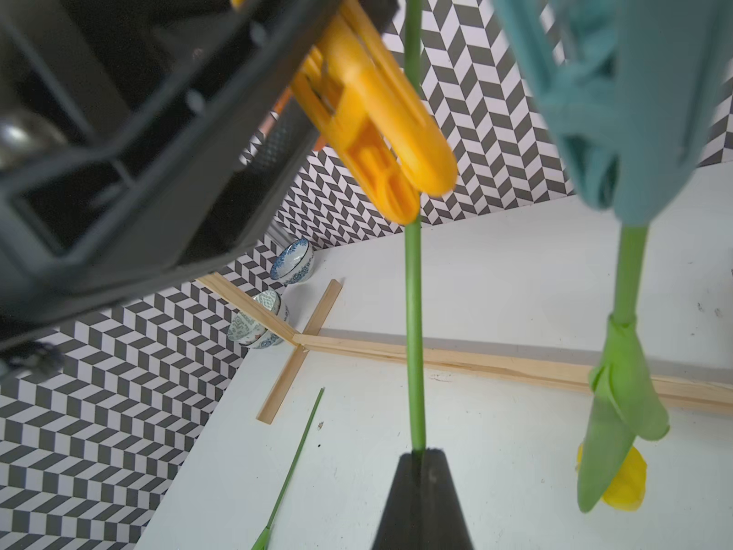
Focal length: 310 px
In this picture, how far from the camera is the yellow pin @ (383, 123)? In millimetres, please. 61 mm
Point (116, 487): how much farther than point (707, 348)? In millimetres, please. 335 mm
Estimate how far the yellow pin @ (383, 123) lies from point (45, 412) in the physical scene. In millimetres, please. 703 mm
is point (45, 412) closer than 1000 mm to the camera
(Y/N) Y
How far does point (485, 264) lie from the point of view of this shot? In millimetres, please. 435 mm
